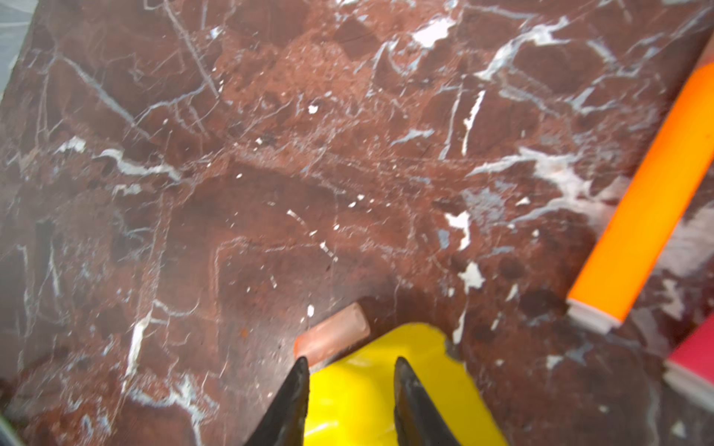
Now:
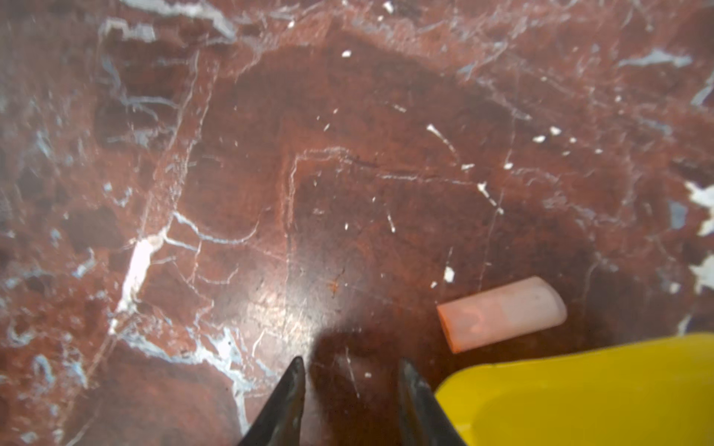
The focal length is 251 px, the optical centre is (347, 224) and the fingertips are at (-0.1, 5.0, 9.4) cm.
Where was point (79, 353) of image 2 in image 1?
[106, 409]
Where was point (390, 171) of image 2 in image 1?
[269, 246]
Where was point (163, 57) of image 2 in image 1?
[144, 201]
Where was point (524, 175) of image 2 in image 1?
[346, 231]
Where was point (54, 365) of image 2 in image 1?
[92, 421]
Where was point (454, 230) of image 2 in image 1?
[310, 278]
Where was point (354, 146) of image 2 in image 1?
[248, 234]
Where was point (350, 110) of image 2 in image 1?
[244, 211]
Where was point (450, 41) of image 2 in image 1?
[294, 154]
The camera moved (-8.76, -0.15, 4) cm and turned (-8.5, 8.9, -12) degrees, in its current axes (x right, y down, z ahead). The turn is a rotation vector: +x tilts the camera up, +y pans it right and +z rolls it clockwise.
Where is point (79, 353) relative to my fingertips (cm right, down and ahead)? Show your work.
In image 1: (106, 409)
Lens distortion: small
Corrected for the turn = (106, 409) rotated by (8.5, -8.9, 12) degrees = (9, 324)
Shift in x = 9 - 79 = -70 px
Pixels from centre = 9 - 347 = -338 px
Depth = (focal length * move right - pixels from centre * move ahead) / shift = (251 * (-8.76) - (-338) * 4) / (-70) = (-2198.76 - (-1352)) / (-70) = -846.76 / (-70) = 12.1 cm
Right of the camera ≈ -13.0 cm
Down from the camera ≈ 5.8 cm
From the fingertips = (right, down, depth) - fingertips = (-13.0, 5.8, 12.1) - (-0.1, 5.0, 9.4) = (-12.9, 0.8, 2.7) cm
Would the fingertips close on that exact spot? no
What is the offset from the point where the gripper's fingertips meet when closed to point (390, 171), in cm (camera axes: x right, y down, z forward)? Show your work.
In image 1: (269, 246)
Lens distortion: small
Corrected for the turn = (269, 246) rotated by (8.5, -8.9, 12) degrees = (224, 187)
Shift in x = 224 - 390 = -166 px
Pixels from centre = 224 - 347 = -123 px
Depth = (focal length * move right - pixels from centre * move ahead) / shift = (251 * (-8.76) - (-123) * 4) / (-166) = (-2198.76 - (-492)) / (-166) = -1706.76 / (-166) = 10.3 cm
Right of the camera ≈ 1.7 cm
Down from the camera ≈ -2.0 cm
From the fingertips = (right, down, depth) - fingertips = (1.7, -2.0, 10.3) - (-0.1, 5.0, 9.4) = (1.8, -7.0, 0.9) cm
Would the fingertips close on that exact spot? no
